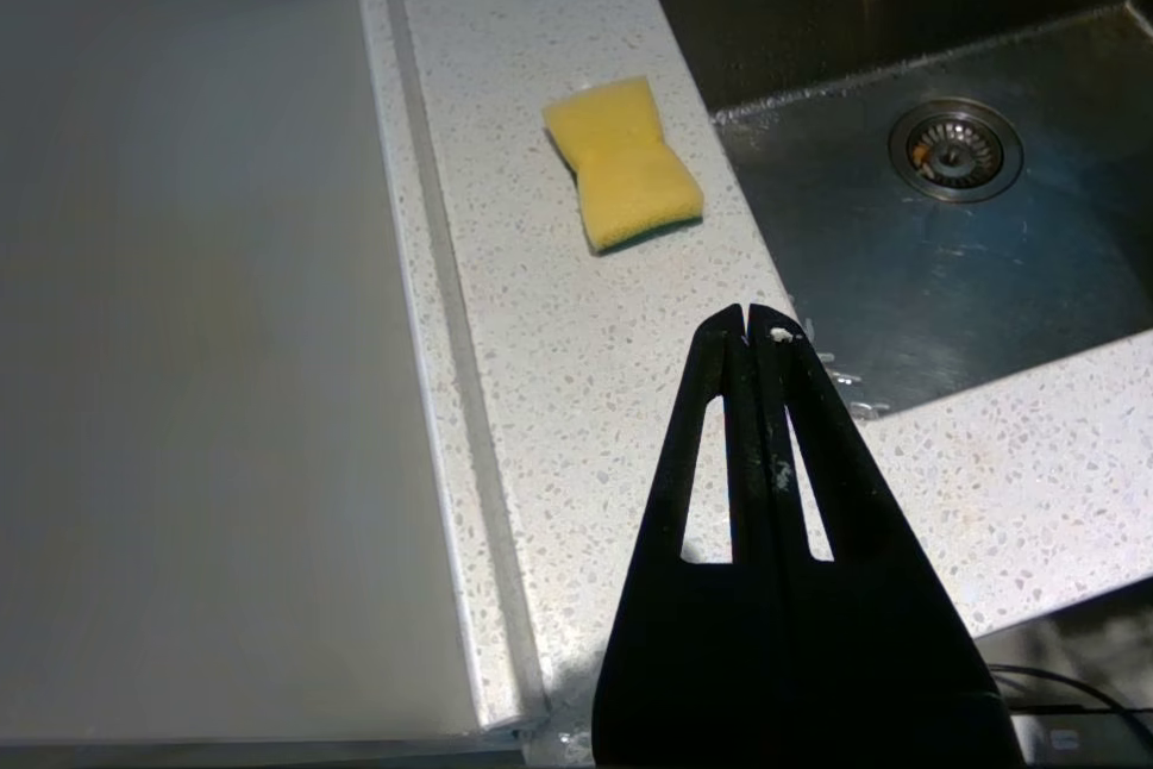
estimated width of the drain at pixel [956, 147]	116 mm
